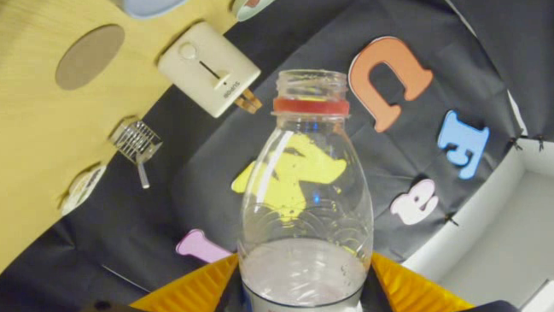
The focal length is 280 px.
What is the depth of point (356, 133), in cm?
98.4
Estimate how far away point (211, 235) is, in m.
0.950
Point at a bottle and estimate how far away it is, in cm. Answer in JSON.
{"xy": [307, 214], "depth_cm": 10.1}
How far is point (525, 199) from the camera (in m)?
1.591
